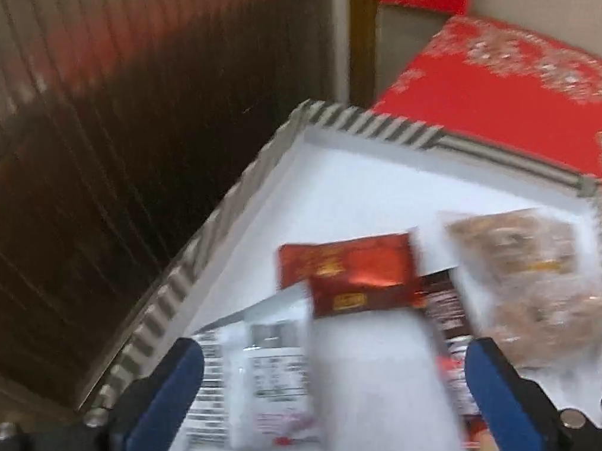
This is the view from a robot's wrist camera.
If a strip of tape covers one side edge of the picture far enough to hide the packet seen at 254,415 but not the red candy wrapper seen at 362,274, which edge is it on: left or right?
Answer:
Left.
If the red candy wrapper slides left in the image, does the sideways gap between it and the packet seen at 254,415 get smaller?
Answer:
Yes.
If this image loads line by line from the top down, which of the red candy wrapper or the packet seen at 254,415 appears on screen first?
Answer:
The red candy wrapper.
